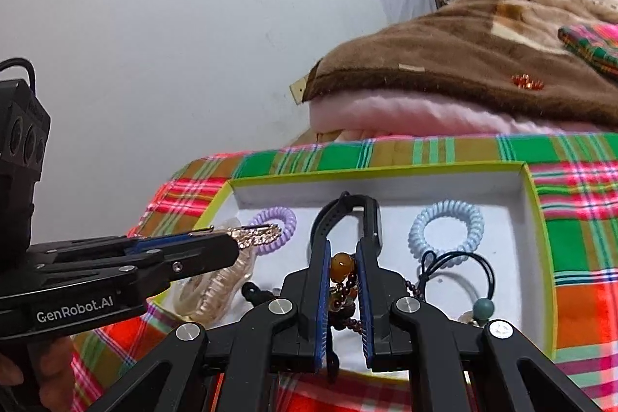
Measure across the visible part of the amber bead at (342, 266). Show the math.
True size ≈ 1.2 cm
Edges: (339, 283), (345, 253)
Size in pixels = √((345 - 339)² + (283 - 253)²) = 31 px
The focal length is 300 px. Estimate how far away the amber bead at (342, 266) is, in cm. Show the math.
Distance = focal length · true size / size in pixels = 300 · 1.2 / 31 = 11.6 cm
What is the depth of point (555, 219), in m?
0.178
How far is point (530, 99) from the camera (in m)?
0.333
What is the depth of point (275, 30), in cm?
108.4
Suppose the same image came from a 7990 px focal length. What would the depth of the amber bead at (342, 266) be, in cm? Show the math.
Distance = focal length · true size / size in pixels = 7990 · 1.2 / 31 = 309.3 cm
